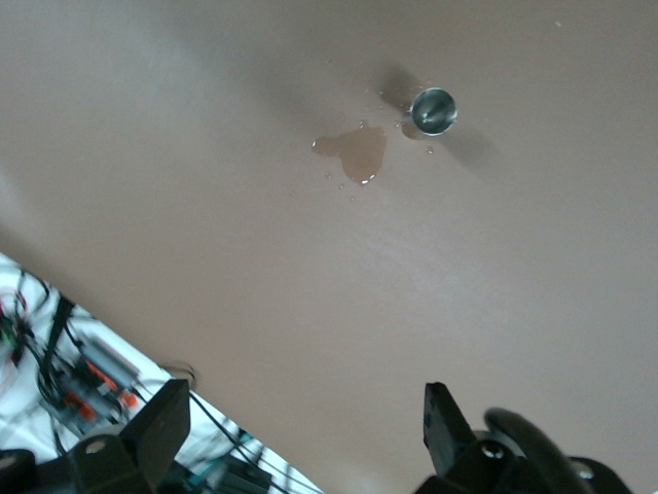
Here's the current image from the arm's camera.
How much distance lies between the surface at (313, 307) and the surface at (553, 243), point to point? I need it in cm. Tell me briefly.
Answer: About 35.5 centimetres.
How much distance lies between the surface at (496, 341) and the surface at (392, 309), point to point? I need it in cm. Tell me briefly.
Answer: About 16.3 centimetres.
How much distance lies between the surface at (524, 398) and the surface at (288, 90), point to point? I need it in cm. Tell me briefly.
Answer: About 57.4 centimetres.
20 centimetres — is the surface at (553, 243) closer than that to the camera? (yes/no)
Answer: no
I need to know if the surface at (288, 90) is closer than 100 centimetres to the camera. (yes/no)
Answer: yes
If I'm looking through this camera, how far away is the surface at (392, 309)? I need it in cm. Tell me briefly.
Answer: Somewhere near 59.0 centimetres.
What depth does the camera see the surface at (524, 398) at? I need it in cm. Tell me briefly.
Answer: Somewhere near 61.0 centimetres.
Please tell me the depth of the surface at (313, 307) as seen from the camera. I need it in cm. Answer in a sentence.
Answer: It's 59.6 centimetres away.
